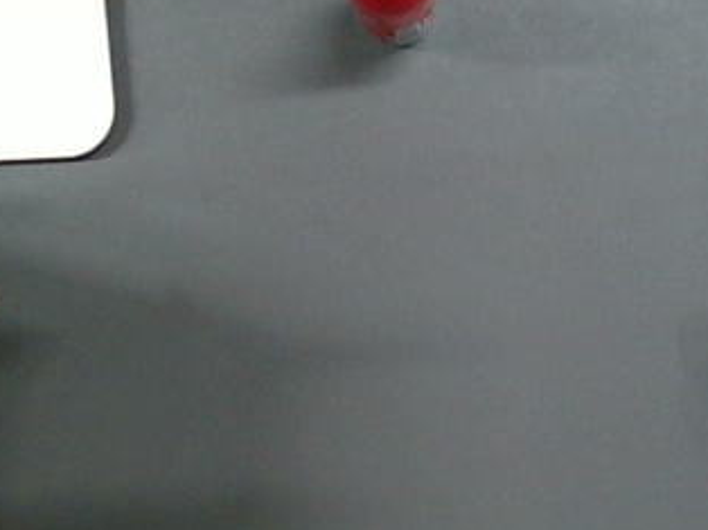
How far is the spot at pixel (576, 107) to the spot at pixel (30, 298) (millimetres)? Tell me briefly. roughly 415 millimetres
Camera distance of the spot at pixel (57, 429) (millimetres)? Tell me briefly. Estimated at 656 millimetres.
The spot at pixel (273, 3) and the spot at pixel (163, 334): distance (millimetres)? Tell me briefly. About 247 millimetres.
